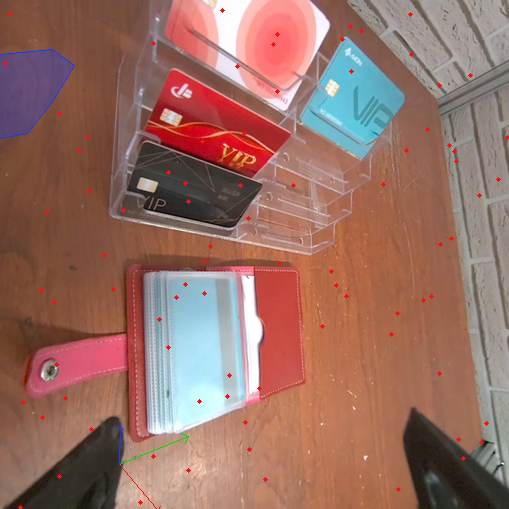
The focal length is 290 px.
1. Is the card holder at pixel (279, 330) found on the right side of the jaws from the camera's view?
yes
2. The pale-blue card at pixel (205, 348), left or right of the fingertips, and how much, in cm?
left 4.0
